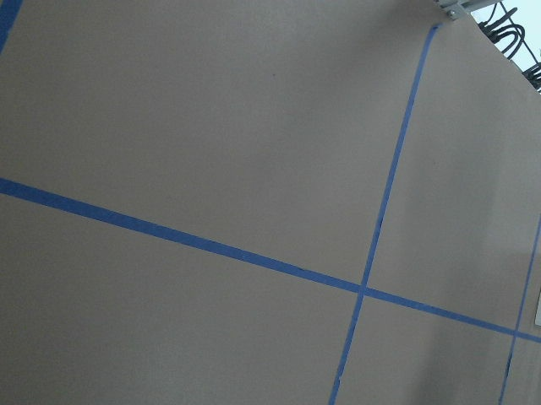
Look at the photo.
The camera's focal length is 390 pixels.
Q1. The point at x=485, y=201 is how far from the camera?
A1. 59 cm

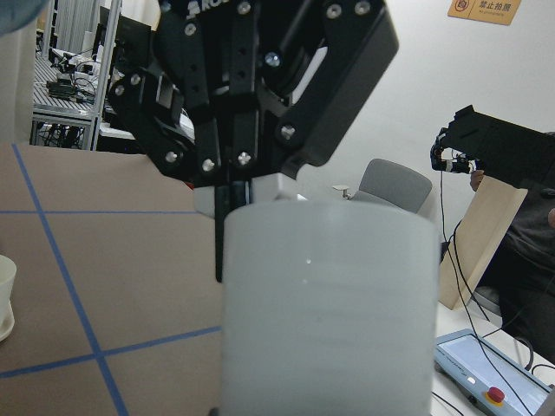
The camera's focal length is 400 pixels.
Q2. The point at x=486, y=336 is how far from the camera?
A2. 108 cm

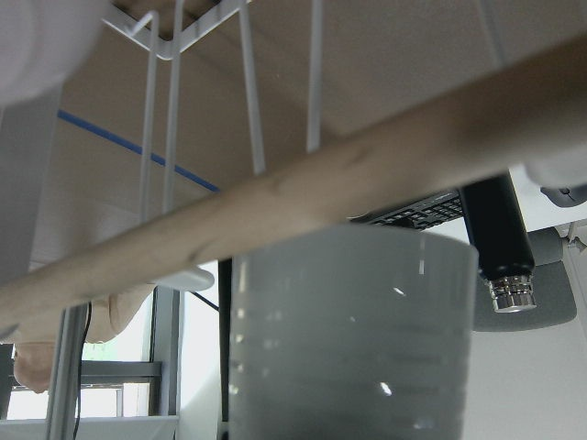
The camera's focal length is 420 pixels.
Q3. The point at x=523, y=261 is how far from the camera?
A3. 52 cm

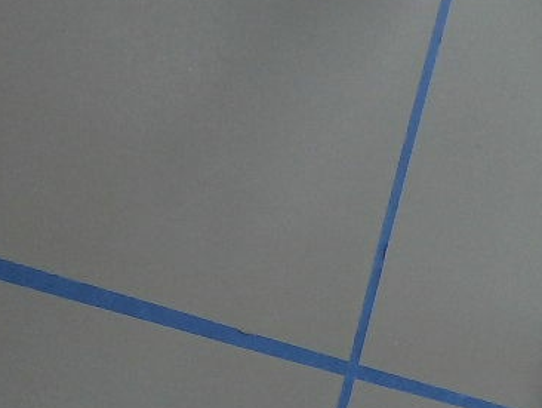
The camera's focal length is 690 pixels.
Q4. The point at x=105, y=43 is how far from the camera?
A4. 34 cm

